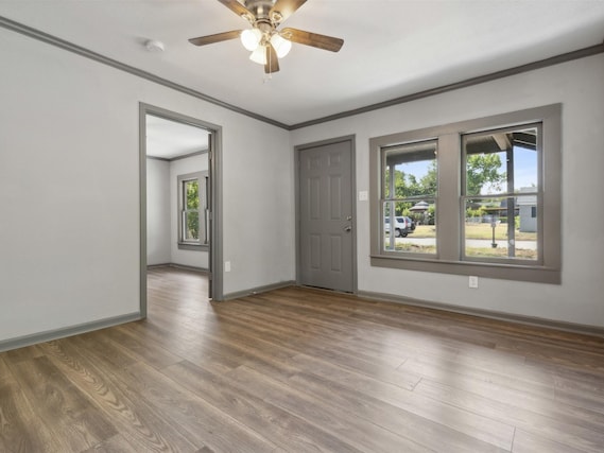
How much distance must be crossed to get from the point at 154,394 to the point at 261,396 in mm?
622

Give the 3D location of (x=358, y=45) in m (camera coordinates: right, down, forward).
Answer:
(0.49, -1.58, 2.67)

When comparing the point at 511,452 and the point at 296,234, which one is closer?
the point at 511,452

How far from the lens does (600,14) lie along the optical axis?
2.24 metres

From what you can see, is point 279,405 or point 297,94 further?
point 297,94

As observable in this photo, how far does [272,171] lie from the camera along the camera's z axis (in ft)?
15.3

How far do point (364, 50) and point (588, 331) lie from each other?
319 centimetres

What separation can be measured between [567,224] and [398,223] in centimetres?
167

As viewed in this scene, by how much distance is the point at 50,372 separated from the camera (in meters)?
2.04

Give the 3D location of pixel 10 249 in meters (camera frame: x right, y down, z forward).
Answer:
(-2.25, 0.18, 2.39)

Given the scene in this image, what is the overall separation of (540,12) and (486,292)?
248 cm

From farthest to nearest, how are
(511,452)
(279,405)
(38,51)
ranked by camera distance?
(38,51), (279,405), (511,452)

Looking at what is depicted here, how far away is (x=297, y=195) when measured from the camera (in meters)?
4.87

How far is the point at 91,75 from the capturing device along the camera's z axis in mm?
2815

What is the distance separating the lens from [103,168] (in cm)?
290

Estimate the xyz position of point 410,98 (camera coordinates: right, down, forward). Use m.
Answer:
(1.30, -1.55, 3.67)

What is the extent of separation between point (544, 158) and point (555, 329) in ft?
5.26

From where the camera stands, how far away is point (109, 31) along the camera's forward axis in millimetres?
2486

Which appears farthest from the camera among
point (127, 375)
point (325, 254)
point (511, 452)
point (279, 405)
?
point (325, 254)

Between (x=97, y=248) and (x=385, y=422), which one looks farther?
(x=97, y=248)

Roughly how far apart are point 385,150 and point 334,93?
99 centimetres

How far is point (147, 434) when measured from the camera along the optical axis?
4.74 feet

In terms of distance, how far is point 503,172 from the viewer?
319cm
